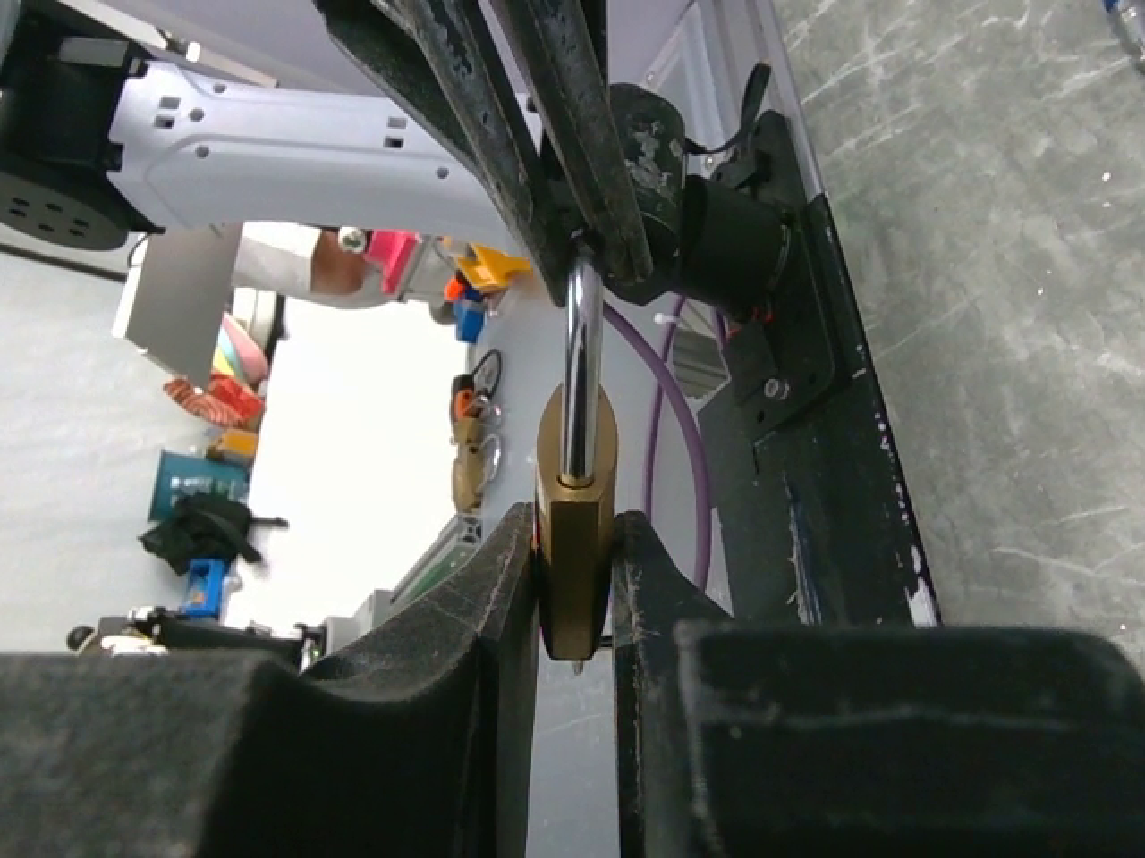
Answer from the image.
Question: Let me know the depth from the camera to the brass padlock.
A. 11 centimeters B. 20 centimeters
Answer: A. 11 centimeters

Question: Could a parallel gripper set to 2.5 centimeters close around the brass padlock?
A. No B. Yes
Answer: B. Yes

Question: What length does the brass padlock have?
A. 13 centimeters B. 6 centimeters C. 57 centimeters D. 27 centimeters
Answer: B. 6 centimeters

